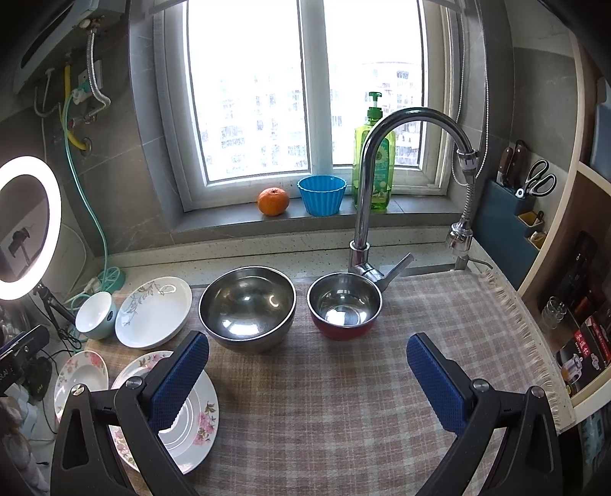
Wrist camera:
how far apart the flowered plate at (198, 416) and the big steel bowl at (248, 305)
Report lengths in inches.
7.5 in
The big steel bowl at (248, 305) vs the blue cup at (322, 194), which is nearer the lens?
the big steel bowl
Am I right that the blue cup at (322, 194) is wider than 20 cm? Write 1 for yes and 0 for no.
0
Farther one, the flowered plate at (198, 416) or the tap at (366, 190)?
the tap
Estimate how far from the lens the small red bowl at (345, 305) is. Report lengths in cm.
37.9 cm
